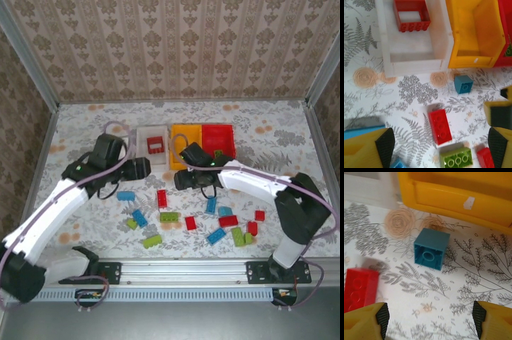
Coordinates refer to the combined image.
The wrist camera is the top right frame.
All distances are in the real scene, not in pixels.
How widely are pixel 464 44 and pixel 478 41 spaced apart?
43mm

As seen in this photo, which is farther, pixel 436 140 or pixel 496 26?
pixel 496 26

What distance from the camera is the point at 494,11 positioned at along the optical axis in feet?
0.952

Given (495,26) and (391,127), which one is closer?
(391,127)

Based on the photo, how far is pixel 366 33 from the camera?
0.906 ft

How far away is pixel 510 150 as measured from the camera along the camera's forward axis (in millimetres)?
63

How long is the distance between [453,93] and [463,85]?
0.030m

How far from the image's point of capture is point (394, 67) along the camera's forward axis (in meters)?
0.238

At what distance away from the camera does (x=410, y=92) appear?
0.282 meters

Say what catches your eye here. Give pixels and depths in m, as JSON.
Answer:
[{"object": "white bin", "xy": [416, 66], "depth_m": 0.252}, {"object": "red lego", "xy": [440, 126], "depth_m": 0.267}]

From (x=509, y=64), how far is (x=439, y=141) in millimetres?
253

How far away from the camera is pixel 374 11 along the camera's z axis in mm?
288

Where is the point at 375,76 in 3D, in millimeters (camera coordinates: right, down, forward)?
(-101, -14, 268)

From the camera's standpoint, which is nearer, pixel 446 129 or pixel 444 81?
pixel 446 129

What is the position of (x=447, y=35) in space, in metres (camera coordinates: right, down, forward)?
(0.035, -0.086, 0.239)

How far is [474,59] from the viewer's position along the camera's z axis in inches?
11.42

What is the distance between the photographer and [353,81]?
256mm

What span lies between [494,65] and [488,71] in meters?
0.036
